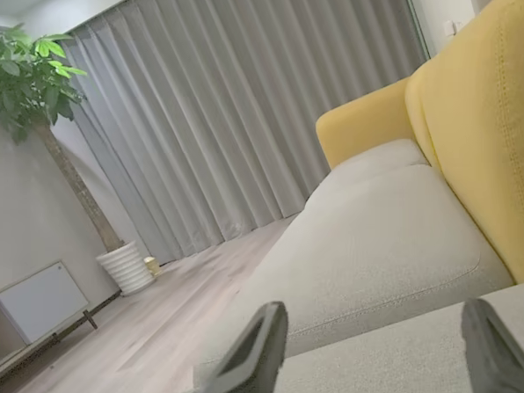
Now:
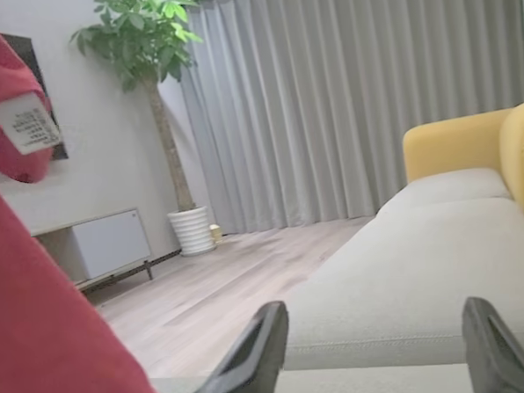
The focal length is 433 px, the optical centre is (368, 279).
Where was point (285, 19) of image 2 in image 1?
[167, 33]
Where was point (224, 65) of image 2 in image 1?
[116, 93]
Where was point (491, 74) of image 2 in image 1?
[385, 46]
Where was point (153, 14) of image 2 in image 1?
[27, 56]
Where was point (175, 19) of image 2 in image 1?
[52, 57]
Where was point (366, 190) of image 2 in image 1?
[294, 186]
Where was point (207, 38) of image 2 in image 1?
[91, 69]
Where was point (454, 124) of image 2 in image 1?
[360, 103]
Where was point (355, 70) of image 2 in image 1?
[252, 70]
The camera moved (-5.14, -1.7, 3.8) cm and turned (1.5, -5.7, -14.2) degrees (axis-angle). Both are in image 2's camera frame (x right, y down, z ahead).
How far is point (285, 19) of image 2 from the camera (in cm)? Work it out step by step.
Same point in image 1: (167, 33)
Lens distortion: small
Corrected for the turn = (167, 33) rotated by (-1.5, 5.7, 14.2) degrees = (280, 21)
Disparity in x = 280 - 285 = -5 px, too small to triangulate
Depth ~ 365.2 cm
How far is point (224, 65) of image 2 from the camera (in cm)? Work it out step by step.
Same point in image 1: (116, 93)
Lens distortion: small
Corrected for the turn = (116, 93) rotated by (-1.5, 5.7, 14.2) degrees = (221, 67)
Disparity in x = 221 - 224 = -3 px, too small to triangulate
Depth ~ 389.0 cm
